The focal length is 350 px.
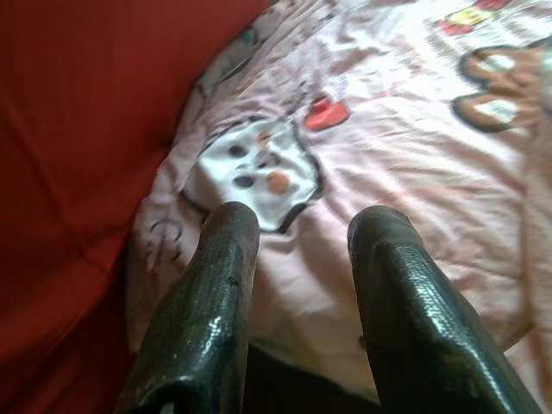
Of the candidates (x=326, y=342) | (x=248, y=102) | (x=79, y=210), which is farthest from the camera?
(x=248, y=102)

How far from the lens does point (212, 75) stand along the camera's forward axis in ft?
2.039

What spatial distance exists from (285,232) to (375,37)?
14.12 inches

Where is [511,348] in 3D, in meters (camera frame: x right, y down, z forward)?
(0.160, 0.097, 0.237)

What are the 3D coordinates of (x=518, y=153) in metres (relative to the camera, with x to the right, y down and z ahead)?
(0.222, -0.050, 0.317)

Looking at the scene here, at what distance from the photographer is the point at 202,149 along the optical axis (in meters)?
0.465

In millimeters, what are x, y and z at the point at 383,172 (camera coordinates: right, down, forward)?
(107, -35, 351)

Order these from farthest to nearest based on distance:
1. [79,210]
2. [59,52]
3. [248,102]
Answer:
[248,102] > [79,210] > [59,52]

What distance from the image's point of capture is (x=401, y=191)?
1.080ft

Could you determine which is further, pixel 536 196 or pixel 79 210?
pixel 79 210

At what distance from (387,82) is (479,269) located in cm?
27.7

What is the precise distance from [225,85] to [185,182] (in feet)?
0.796

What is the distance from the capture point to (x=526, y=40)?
0.428m

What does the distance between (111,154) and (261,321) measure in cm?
23.6

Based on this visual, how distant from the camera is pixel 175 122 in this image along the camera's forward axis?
21.55 inches

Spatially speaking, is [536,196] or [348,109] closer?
[536,196]

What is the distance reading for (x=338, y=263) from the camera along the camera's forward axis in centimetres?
30.4

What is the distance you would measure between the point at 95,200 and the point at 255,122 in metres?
0.209

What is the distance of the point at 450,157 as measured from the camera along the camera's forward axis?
0.336m

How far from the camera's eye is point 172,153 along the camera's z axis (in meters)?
0.507

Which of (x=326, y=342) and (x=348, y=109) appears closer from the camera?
(x=326, y=342)

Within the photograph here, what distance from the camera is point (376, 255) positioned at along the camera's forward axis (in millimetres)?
76

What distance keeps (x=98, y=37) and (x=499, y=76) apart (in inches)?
16.65
